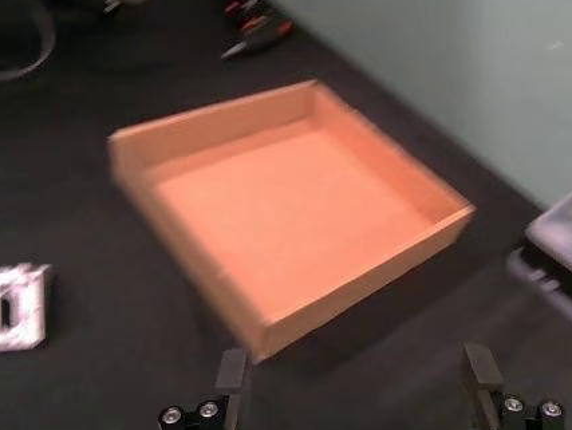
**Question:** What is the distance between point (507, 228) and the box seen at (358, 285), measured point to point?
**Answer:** 19.0 cm

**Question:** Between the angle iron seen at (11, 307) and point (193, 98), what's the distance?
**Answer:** 27.6 cm

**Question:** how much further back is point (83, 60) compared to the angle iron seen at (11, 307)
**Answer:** 21.8 cm

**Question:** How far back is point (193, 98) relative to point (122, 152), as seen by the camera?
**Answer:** 12.6 cm

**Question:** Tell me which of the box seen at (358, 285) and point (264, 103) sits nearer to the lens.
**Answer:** the box seen at (358, 285)

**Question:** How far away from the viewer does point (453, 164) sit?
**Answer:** 52.1 cm

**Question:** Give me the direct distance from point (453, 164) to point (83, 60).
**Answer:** 38.6 cm

